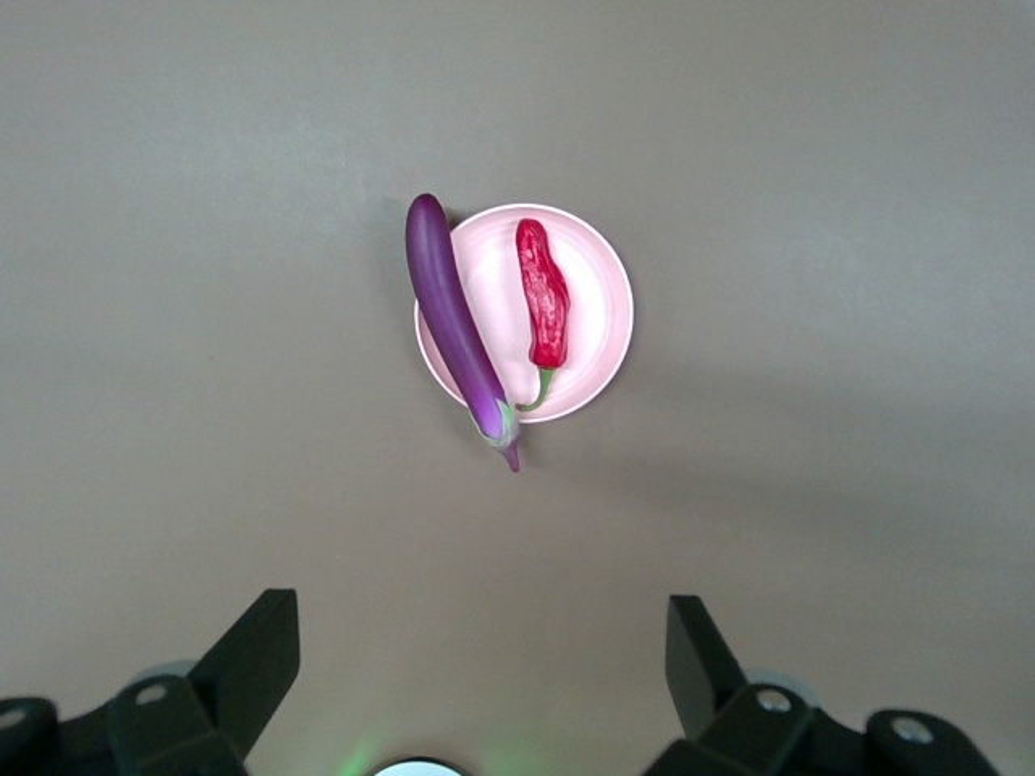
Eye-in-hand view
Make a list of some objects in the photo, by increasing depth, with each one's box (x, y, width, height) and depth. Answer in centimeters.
- purple eggplant: [406, 194, 113, 278], 52.1 cm
- red chili pepper: [516, 218, 55, 194], 55.5 cm
- pink plate: [416, 204, 218, 218], 58.8 cm

